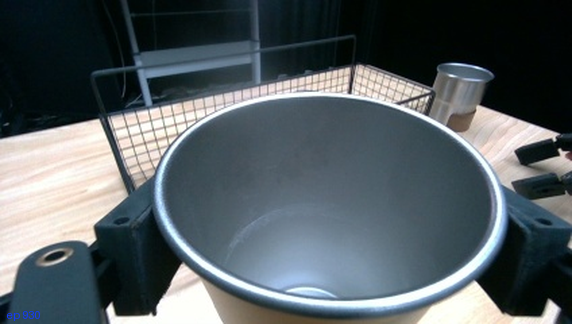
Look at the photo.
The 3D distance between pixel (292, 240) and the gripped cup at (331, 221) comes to 0.020 m.
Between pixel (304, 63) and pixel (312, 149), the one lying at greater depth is pixel (304, 63).
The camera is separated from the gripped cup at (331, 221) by 0.131 m.
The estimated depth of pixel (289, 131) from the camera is 0.110 m.
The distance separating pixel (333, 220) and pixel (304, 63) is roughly 2.570 m.
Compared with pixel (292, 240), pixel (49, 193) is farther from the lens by 0.177 m.
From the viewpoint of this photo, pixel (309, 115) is 0.108 m away.
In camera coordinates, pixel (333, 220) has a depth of 0.130 m.
